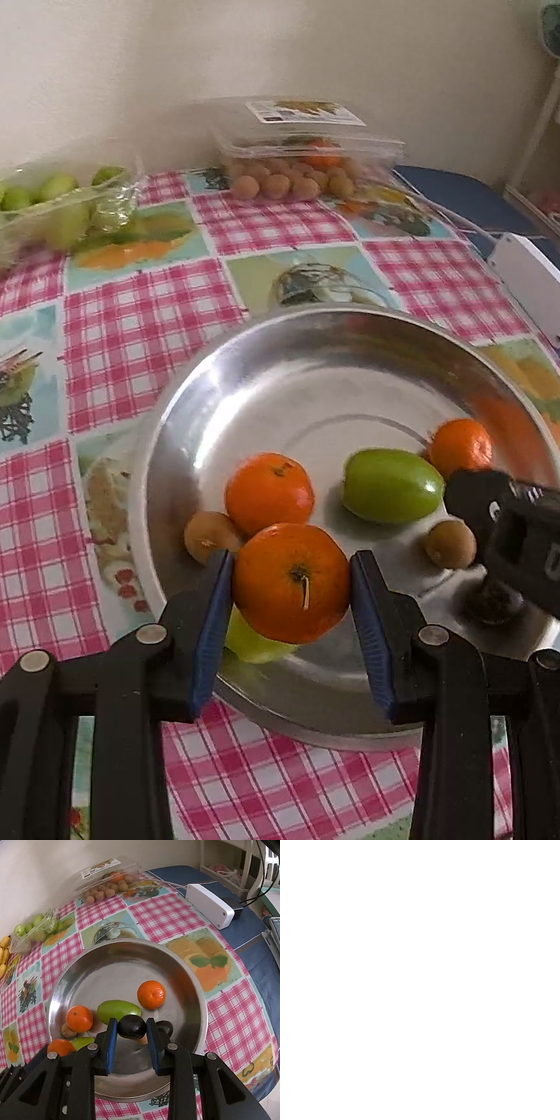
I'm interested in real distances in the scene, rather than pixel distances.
The point at (184, 1072) from the point at (90, 1046), distance? Reply in plain English.
Answer:
The real-world distance between the point at (184, 1072) and the point at (90, 1046) is approximately 5.9cm.
Give me the range from the camera to the point at (184, 1072). Reply in plain English.
Answer:
The distance between the lens and the point at (184, 1072) is 5.4cm.
Please tell me the depth of the long green fruit at pixel (119, 1010) as seen from the camera. Reply in plain English.
Answer:
The long green fruit at pixel (119, 1010) sits 15.8cm from the camera.
What distance separates the dark round fruit at pixel (131, 1027) from the camera? Reply in plain English.
Answer:
The estimated depth of the dark round fruit at pixel (131, 1027) from the camera is 10.8cm.
